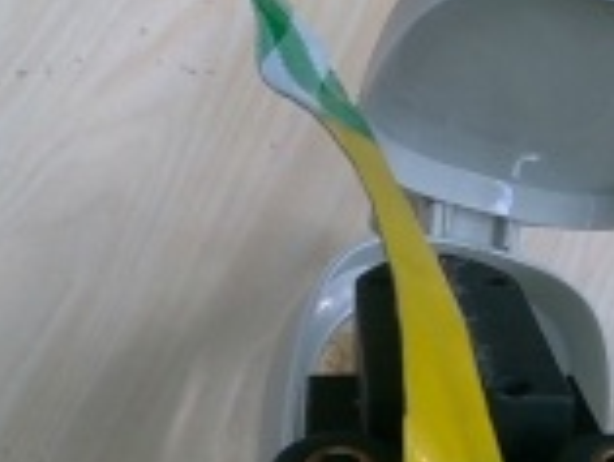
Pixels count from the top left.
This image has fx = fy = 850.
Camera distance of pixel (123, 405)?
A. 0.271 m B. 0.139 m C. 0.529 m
A. 0.271 m
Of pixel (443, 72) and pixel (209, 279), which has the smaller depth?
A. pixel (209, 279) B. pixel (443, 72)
B. pixel (443, 72)
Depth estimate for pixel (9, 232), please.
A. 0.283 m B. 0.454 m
A. 0.283 m
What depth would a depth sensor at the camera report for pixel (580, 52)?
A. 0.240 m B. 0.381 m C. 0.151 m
C. 0.151 m
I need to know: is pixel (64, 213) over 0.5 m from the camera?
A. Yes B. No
B. No
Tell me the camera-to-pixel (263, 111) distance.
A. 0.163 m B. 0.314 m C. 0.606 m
B. 0.314 m
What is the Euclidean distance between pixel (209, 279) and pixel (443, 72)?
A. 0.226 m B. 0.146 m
B. 0.146 m
